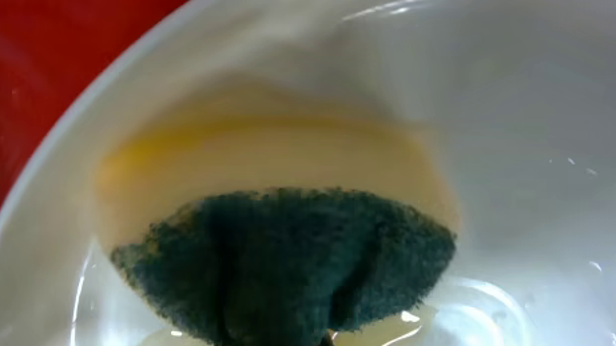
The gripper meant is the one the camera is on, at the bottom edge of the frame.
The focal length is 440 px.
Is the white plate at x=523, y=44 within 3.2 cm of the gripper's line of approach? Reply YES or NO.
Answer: NO
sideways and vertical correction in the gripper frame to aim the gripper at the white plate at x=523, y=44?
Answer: right: 4.1 cm; up: 6.1 cm
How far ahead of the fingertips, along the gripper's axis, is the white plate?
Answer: about 0.6 cm
